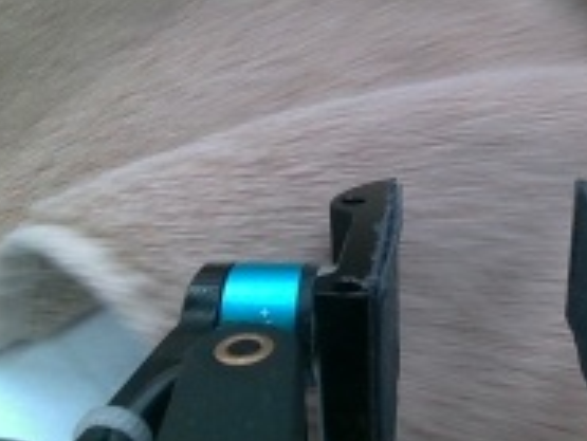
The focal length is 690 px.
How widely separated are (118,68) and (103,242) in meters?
0.067

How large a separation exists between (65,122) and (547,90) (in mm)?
117

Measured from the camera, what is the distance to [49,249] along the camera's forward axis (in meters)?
0.135

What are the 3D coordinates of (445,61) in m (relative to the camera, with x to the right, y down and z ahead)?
(0.038, -0.039, 0.165)

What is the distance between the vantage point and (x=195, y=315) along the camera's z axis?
85mm

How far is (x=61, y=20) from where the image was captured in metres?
0.194

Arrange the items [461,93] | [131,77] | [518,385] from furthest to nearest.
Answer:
[131,77] → [461,93] → [518,385]

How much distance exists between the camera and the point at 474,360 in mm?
130

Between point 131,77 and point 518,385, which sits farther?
point 131,77

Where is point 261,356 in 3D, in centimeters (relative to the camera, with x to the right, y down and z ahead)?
(-0.3, 1.4, 7.4)

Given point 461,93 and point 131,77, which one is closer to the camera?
point 461,93

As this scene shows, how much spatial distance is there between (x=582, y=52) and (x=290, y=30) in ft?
0.244

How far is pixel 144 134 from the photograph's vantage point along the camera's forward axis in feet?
0.566

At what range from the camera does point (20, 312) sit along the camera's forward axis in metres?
0.155

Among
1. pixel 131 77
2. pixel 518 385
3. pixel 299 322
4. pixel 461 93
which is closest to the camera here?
pixel 299 322

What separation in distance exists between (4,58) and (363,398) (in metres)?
0.152

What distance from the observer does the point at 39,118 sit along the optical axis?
0.595 ft

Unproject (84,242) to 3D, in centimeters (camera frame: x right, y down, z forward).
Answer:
(-3.7, 0.4, 13.4)

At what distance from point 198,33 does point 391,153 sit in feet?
0.224

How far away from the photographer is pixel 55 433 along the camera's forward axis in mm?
140

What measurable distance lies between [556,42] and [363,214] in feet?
0.321

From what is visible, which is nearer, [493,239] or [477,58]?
[493,239]

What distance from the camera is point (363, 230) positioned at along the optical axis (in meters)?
0.090
